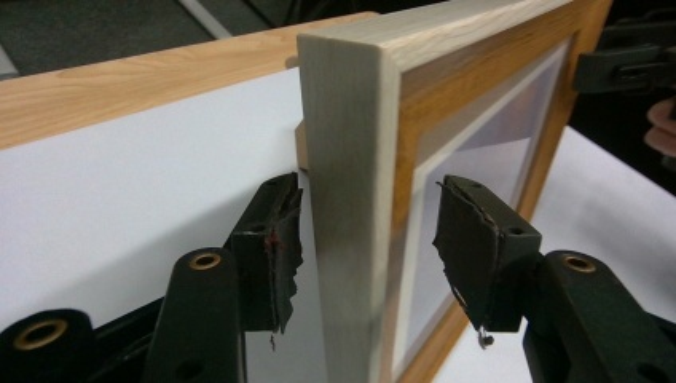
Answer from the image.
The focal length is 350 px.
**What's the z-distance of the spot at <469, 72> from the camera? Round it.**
I'd say 10 cm.

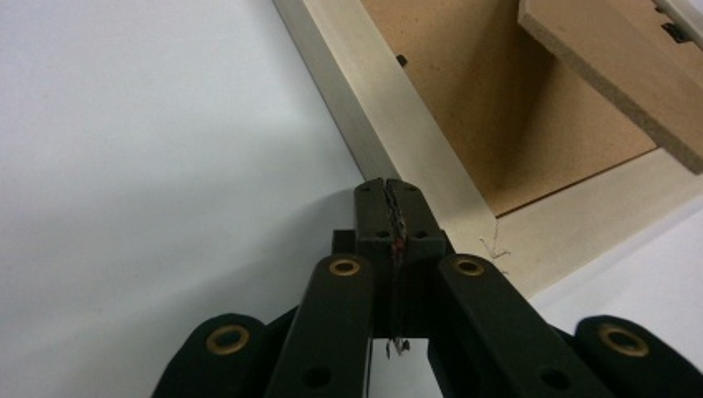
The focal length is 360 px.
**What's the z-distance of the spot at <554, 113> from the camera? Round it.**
I'd say 18 cm.

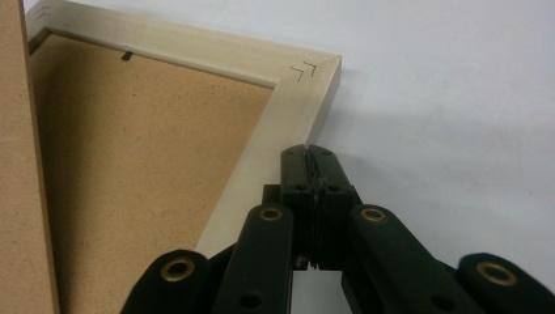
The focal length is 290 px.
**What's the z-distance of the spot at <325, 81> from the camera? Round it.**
I'd say 12 cm.

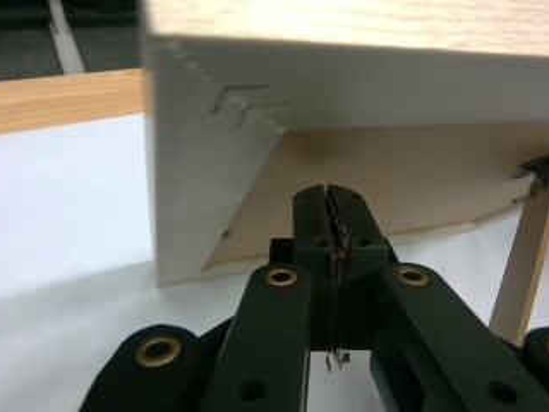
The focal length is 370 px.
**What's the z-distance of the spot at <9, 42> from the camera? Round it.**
I'd say 138 cm.

